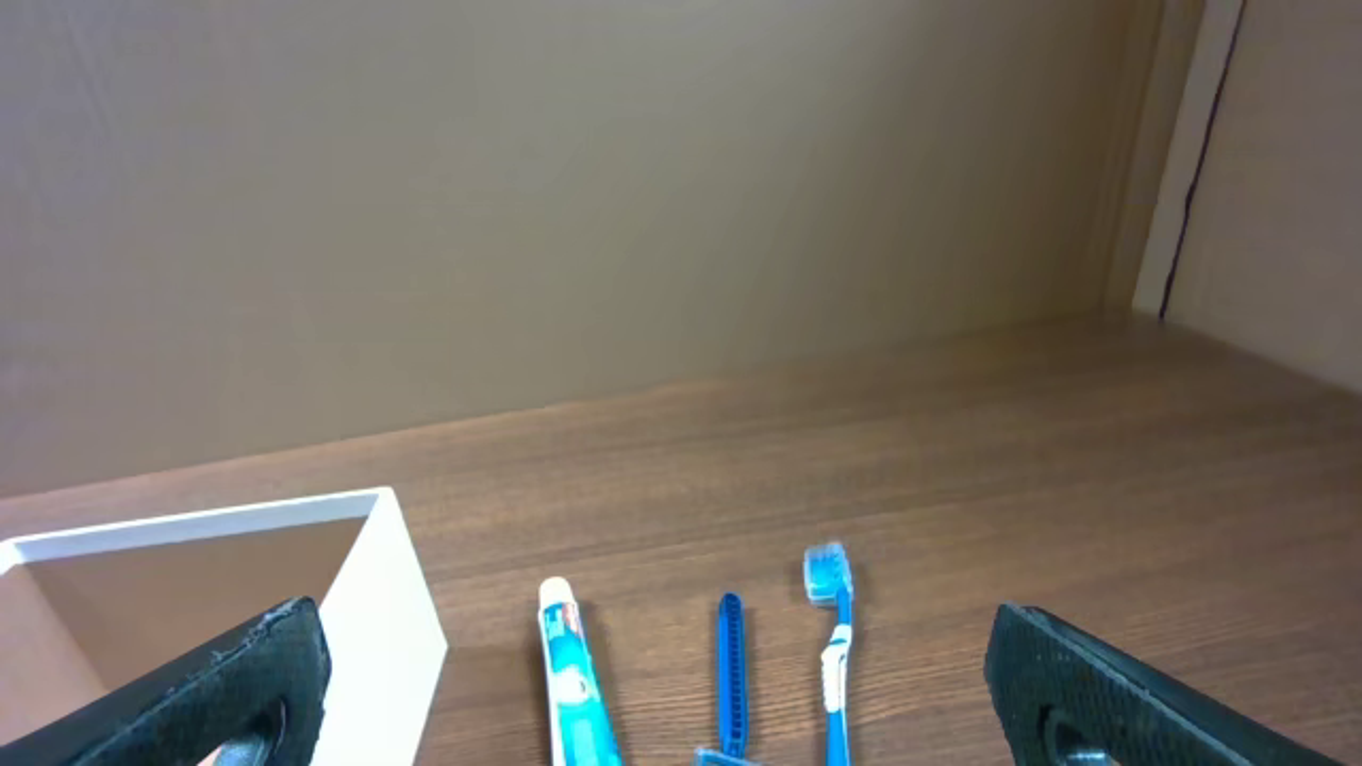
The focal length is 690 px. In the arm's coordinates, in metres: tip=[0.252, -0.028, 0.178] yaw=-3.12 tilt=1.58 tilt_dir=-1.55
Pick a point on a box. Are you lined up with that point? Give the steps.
Box: pixel (120, 592)
Spot straight below the gripper: below the picture
Error right in the picture ≈ -0.283 m
Error up in the picture ≈ 0.185 m
Picture right, in the arm's axes = (cos(yaw), sin(yaw)) = (cos(-3.12), sin(-3.12)) = (-1.000, -0.022)
Picture up, in the arm's axes = (-sin(yaw), cos(yaw)) = (0.022, -1.000)
Move = error right * picture right + error up * picture up = -0.283 * (-1.000, -0.022) + 0.185 * (0.022, -1.000) = (0.287, -0.179) m
Target = tip + move = (0.252, -0.028) + (0.287, -0.179) = (0.539, -0.207) m
Distance to move = sqrt(0.287^2 + (-0.179)^2) = 0.338 m
Lined up (within 0.02 m)? 0.338 >= 0.02, so no
